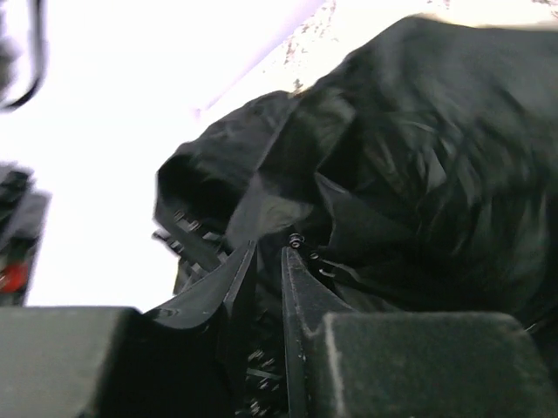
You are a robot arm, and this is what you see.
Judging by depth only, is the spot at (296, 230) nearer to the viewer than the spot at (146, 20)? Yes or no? yes
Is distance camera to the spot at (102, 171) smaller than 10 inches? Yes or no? no
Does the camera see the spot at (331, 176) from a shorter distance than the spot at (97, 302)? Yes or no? yes
